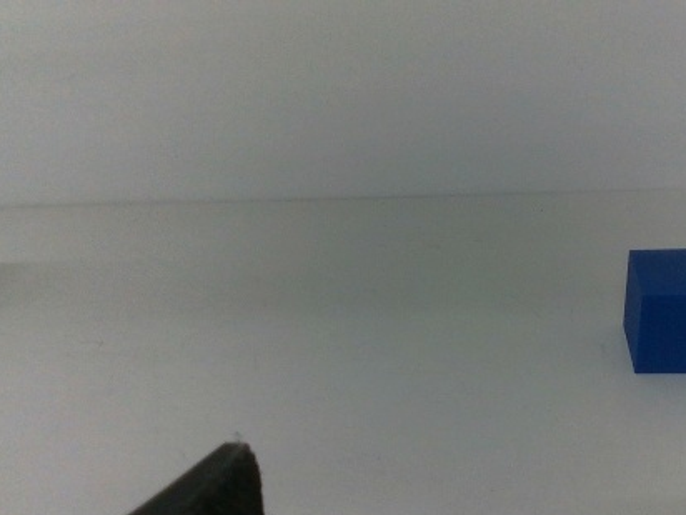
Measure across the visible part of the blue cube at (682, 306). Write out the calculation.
True size ≈ 7.0 cm
Endpoints: (682, 249), (682, 372)
Size in the image = 372 − 249 = 123 px
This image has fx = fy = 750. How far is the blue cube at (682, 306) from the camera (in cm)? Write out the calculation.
Depth = focal length × true size / size in the image = 750 × 7.0 / 123 = 42.7 cm
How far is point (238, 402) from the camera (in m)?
0.413
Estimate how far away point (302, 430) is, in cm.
39.2
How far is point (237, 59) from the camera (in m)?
0.596
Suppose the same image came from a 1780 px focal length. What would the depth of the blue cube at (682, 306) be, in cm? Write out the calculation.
Depth = focal length × true size / size in the image = 1780 × 7.0 / 123 = 101.3 cm
